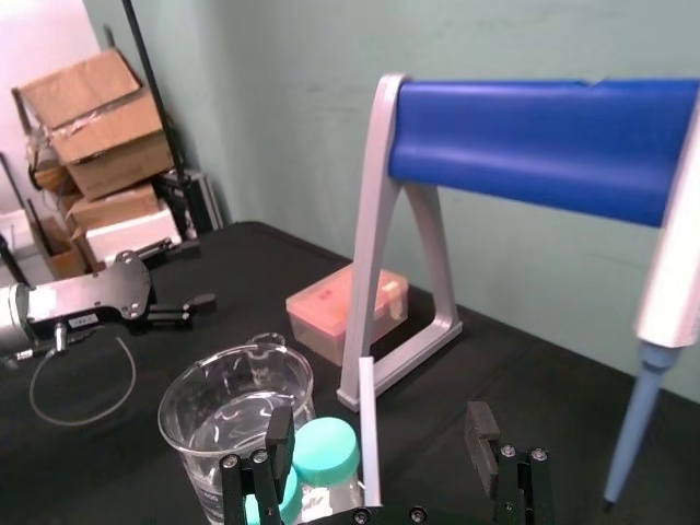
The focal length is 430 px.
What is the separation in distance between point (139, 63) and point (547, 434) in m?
2.095

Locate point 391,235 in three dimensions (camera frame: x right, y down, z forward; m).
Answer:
(0.086, -0.079, 1.011)

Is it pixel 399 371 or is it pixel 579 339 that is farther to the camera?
pixel 579 339

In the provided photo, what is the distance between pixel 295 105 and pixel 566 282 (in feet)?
2.487

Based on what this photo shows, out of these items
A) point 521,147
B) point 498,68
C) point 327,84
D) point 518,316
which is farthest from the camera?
point 327,84

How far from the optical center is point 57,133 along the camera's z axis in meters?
1.483

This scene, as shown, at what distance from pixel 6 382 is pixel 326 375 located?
1.243 ft

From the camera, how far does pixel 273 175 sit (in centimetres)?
131.9

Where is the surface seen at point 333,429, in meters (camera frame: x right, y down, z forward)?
(-0.011, 0.084, 0.227)

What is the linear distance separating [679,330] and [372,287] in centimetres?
21.2

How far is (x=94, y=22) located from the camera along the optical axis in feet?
6.759

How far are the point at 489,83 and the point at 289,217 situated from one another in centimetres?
112.1

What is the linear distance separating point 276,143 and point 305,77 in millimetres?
266

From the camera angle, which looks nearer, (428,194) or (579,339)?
(428,194)

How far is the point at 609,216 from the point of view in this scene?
22.6 centimetres

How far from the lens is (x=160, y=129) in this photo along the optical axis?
1641mm

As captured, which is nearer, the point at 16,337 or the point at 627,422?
the point at 627,422

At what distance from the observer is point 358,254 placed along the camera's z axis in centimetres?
35.6

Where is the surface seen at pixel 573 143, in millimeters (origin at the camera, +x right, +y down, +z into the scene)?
(119, -68, 232)

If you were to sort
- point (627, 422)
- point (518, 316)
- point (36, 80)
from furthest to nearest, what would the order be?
point (36, 80)
point (518, 316)
point (627, 422)

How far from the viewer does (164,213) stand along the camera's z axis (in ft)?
5.416

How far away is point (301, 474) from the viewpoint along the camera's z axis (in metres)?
0.209

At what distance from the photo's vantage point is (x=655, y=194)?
208 millimetres
